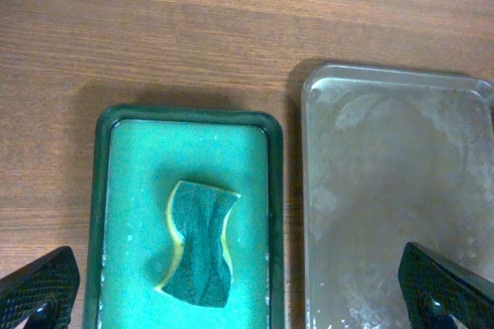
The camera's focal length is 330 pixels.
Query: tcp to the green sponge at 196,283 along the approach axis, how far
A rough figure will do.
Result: 16 centimetres
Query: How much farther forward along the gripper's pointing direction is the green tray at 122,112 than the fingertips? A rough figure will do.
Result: 25 centimetres
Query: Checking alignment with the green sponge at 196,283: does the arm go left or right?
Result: left
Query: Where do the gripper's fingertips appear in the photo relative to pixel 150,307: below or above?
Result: above
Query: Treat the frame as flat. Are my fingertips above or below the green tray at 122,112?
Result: below
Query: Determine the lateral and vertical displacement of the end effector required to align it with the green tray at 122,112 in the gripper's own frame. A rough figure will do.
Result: left: 12 centimetres, down: 4 centimetres
